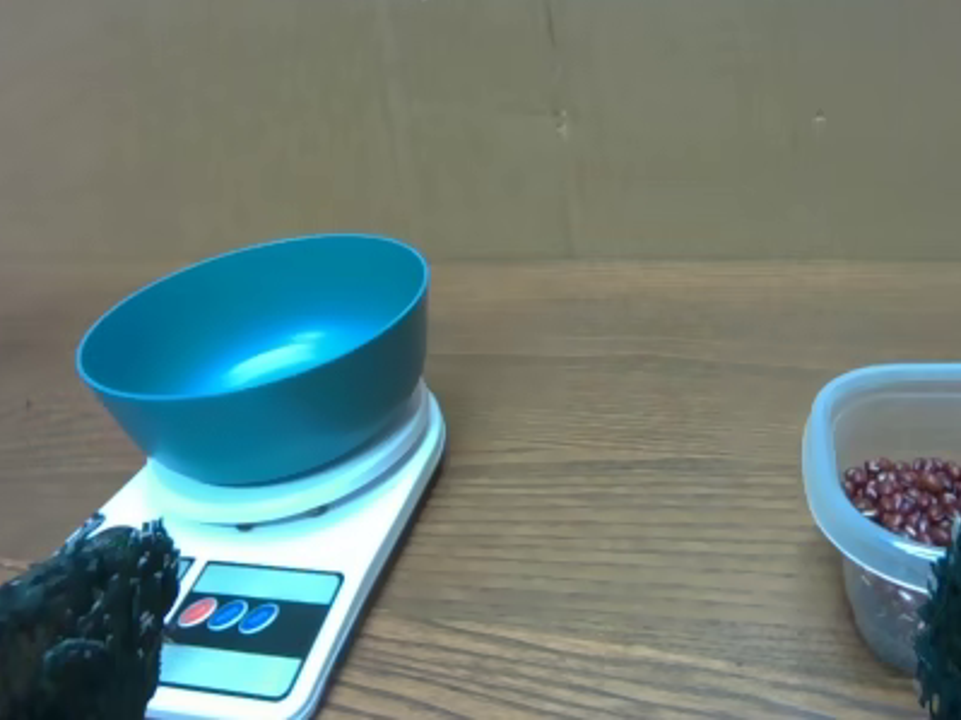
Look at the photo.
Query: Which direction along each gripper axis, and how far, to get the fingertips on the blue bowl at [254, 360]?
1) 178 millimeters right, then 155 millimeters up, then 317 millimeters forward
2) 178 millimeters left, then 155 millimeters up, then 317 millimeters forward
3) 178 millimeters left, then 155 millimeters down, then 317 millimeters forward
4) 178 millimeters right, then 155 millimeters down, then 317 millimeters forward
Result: 3)
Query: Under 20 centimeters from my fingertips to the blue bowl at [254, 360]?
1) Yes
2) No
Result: 2)
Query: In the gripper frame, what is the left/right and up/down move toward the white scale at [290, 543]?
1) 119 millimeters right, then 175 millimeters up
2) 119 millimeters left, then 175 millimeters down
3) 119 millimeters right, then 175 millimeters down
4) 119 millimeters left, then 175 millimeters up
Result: 2)
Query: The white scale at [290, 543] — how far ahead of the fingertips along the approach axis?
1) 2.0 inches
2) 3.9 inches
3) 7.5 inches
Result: 3)
